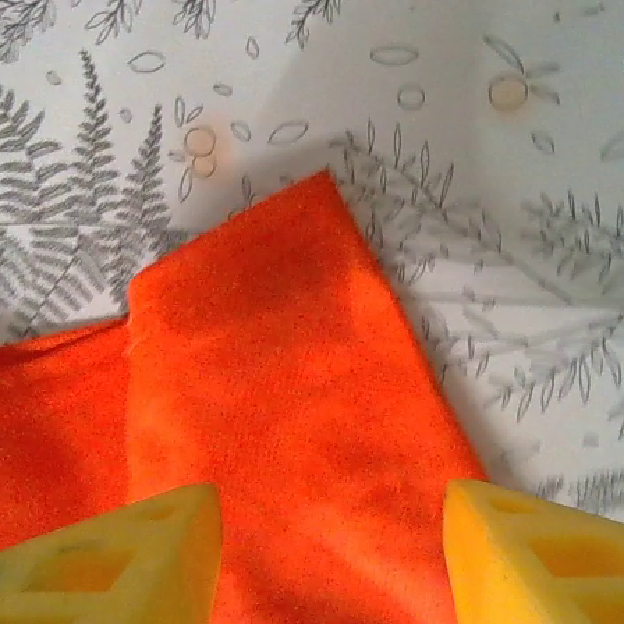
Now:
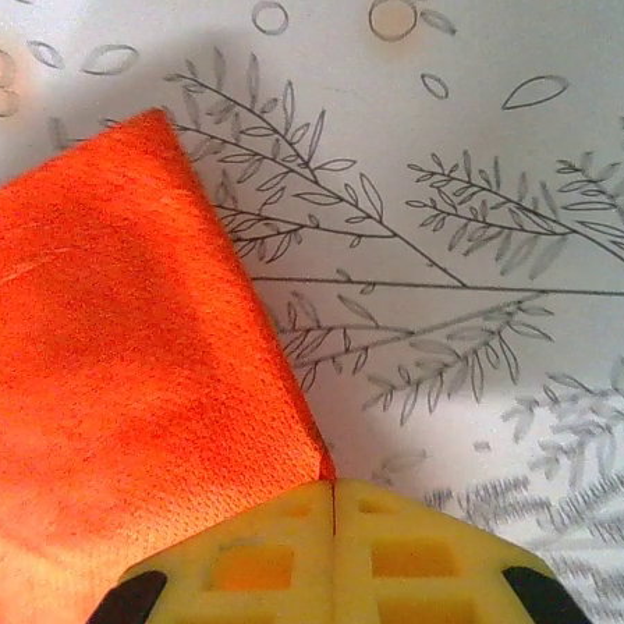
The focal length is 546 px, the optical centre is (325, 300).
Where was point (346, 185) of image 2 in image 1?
[470, 223]
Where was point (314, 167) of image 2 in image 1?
[444, 209]
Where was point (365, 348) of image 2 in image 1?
[486, 356]
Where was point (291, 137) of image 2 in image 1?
[426, 186]
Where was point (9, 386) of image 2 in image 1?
[209, 378]
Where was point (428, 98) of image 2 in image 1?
[538, 153]
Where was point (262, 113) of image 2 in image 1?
[403, 169]
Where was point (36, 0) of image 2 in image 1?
[236, 94]
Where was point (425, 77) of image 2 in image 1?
[535, 137]
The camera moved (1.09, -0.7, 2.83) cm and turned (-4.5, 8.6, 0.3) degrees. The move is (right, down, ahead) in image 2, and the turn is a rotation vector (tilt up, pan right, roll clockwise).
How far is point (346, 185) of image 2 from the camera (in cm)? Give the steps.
Same point in image 1: (470, 223)
Lens distortion: small
Corrected for the turn = (470, 223) rotated by (4.5, -8.6, -0.3) degrees = (386, 181)
Shift in x = 386 − 346 = 40 px
Pixels from centre = 386 − 325 = 61 px
Depth = (focal length × move right − pixels from centre × move ahead) / shift = (546 × 1.09 − 61 × 2.83) / 40 = (595.14 − 172.63) / 40 = 422.51 / 40 = 10.6 cm
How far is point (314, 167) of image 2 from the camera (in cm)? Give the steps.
Same point in image 1: (444, 209)
Lens distortion: small
Corrected for the turn = (444, 209) rotated by (4.5, -8.6, -0.3) degrees = (361, 166)
Shift in x = 361 − 314 = 47 px
Pixels from centre = 361 − 325 = 36 px
Depth = (focal length × move right − pixels from centre × move ahead) / shift = (546 × 1.09 − 36 × 2.83) / 47 = (595.14 − 101.88) / 47 = 493.26 / 47 = 10.5 cm
